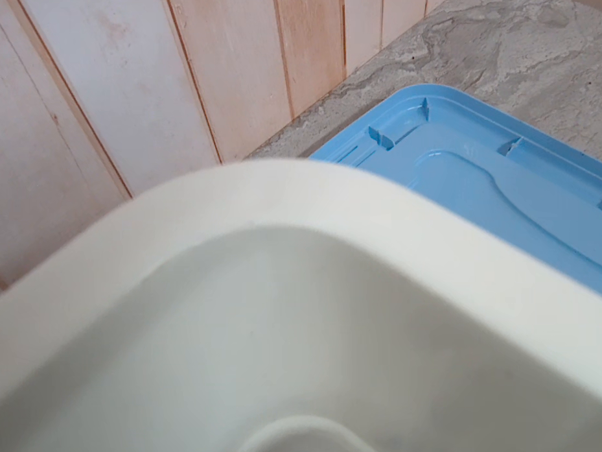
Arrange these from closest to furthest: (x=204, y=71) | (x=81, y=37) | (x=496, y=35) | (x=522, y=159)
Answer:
(x=81, y=37) < (x=204, y=71) < (x=522, y=159) < (x=496, y=35)

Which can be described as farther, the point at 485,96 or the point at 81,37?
the point at 485,96

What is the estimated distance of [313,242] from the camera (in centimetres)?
6.6

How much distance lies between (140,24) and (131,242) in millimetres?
204

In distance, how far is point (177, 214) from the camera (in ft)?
0.217

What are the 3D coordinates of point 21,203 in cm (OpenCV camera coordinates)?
(-13.6, -0.9, 22.8)

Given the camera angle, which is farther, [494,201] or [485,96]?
[485,96]

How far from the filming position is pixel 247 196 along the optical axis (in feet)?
0.221

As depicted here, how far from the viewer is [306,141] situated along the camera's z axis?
33.4cm

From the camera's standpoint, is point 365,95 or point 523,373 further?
point 365,95

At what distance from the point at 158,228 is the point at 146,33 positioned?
206 mm

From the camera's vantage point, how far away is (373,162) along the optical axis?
1.007 ft

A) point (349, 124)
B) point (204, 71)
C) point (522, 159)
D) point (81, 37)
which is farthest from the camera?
point (349, 124)

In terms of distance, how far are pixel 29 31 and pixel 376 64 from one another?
26.4cm

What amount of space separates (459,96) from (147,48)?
215 millimetres

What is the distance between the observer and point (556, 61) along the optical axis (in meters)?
0.377

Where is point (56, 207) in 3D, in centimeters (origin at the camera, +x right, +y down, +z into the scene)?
(-12.7, -0.8, 24.2)

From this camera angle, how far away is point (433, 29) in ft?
1.366

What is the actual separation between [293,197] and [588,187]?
288 mm

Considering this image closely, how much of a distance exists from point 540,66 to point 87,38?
0.346 m

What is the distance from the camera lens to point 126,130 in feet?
0.832

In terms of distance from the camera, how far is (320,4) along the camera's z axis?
1.062 ft

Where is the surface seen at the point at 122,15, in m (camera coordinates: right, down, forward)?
(-0.085, -0.093, 0.228)
